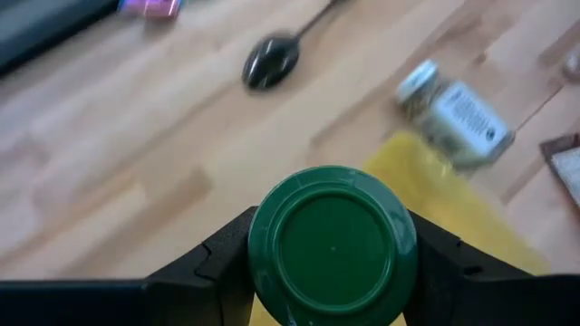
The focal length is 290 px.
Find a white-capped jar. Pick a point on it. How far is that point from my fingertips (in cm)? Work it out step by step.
Where the fingertips would meet: pixel (319, 217), depth ≈ 11.0 cm
White-capped jar: pixel (462, 127), depth ≈ 25.9 cm
Ahead = object depth - fingertip depth = 25.9 - 11.0 = 14.9 cm
Right of the fingertips ≈ 14.1 cm
Down from the fingertips ≈ -5.3 cm
Straight-line distance = √(ahead² + right² + down²) = √(14.9² + 14.1² + (-5.3)²) = 21.2 cm
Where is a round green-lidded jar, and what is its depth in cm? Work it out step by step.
Location: (333, 236)
Opposite edges: (248, 246), (416, 246)
Apparent size = 416 - 248 = 168 px
Actual size ≈ 4.3 cm
Depth = focal length × actual size / apparent size = 290 × 4.3 / 168 = 7.4 cm
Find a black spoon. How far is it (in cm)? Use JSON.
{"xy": [273, 59], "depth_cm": 28.8}
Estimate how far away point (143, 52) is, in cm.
29.4
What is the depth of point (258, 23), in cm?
31.0
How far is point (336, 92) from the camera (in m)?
0.302
